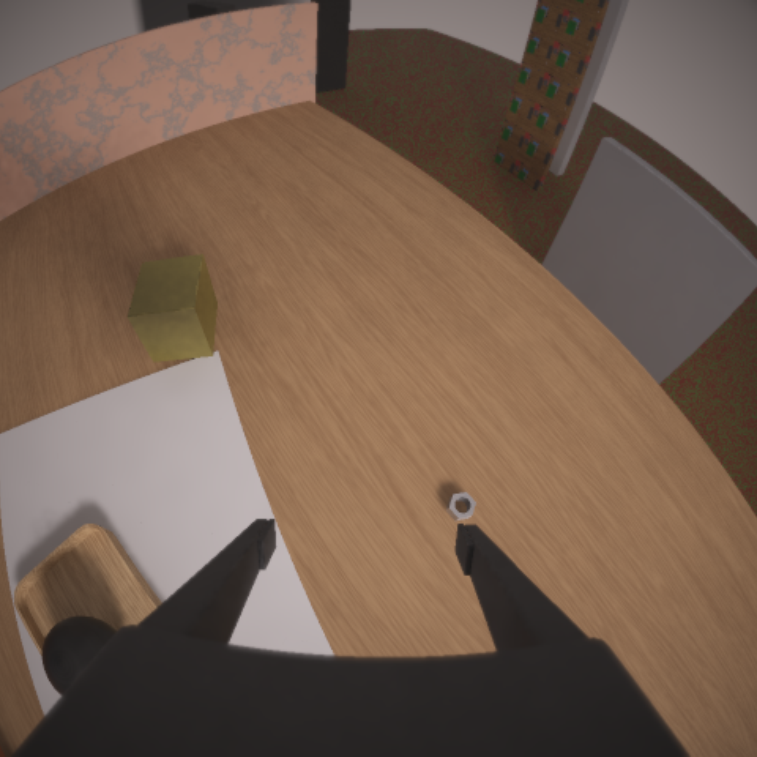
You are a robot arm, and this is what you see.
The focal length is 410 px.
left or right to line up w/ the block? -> Left
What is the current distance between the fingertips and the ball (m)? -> About 0.207 m
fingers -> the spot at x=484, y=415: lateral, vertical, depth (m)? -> Right by 0.101 m; up by 0.006 m; forward by 0.214 m
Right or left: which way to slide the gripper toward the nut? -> Right
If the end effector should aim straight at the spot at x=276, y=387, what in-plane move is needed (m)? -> Left by 0.079 m; up by 0.031 m
